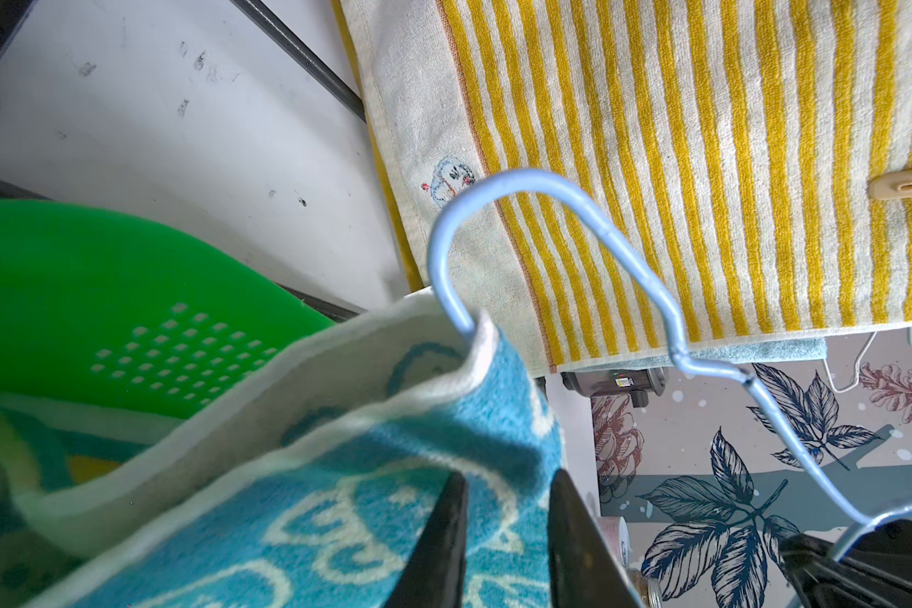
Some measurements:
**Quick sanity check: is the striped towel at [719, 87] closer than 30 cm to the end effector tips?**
yes

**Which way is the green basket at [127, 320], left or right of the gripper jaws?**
left

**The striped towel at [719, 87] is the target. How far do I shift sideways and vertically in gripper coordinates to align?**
118 mm right, then 83 mm up

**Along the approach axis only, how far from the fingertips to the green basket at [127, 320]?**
51 mm

